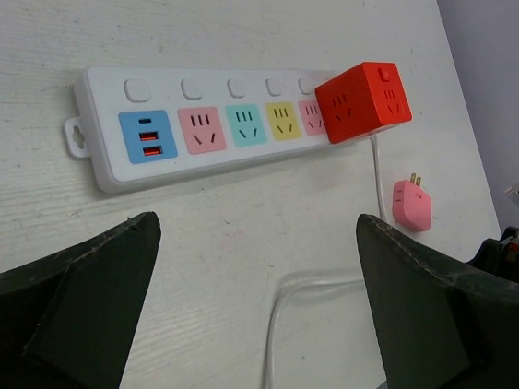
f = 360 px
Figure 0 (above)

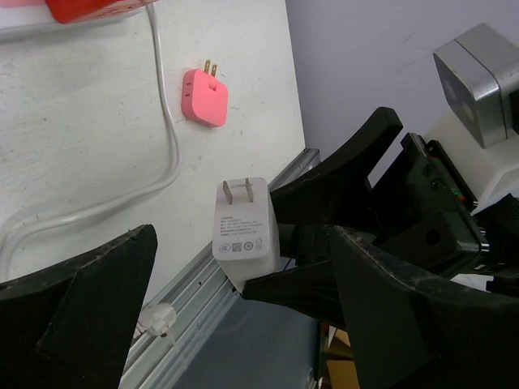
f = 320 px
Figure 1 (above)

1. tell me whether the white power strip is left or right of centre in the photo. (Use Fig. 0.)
left
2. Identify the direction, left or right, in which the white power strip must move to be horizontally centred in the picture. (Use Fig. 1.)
right
